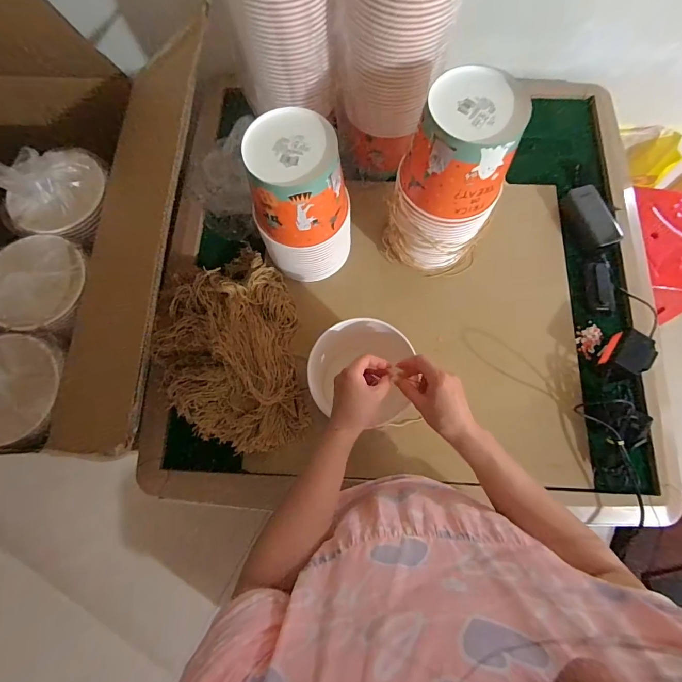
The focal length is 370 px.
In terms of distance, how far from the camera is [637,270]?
72.3 cm

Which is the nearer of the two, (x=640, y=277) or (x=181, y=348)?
(x=181, y=348)

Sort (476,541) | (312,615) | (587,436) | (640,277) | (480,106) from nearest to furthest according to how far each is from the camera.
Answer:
1. (312,615)
2. (476,541)
3. (480,106)
4. (587,436)
5. (640,277)

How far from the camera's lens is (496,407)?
695 millimetres

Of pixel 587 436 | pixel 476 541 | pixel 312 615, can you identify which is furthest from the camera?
pixel 587 436

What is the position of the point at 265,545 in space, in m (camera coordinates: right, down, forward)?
(-0.089, 0.240, 0.436)

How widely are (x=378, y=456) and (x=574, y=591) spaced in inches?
14.01

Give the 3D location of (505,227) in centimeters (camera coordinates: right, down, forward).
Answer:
(33.0, -22.8, 74.7)

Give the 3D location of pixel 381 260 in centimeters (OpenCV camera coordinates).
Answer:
(8.0, -16.0, 73.6)

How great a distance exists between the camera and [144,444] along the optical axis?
0.658m

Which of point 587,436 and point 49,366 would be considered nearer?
point 49,366

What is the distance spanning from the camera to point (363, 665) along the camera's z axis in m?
0.244

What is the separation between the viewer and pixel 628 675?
0.229 meters

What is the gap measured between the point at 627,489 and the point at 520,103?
595 millimetres

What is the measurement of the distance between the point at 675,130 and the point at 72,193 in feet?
4.918

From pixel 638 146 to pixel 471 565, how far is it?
1.337 m

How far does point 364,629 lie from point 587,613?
165mm

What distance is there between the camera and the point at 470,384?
70.9 centimetres

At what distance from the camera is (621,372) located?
0.628 meters

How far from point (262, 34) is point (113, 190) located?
1.111ft

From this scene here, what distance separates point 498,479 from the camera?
1.429 ft

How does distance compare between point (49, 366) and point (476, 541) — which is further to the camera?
point (49, 366)

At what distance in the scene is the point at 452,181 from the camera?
1.684ft
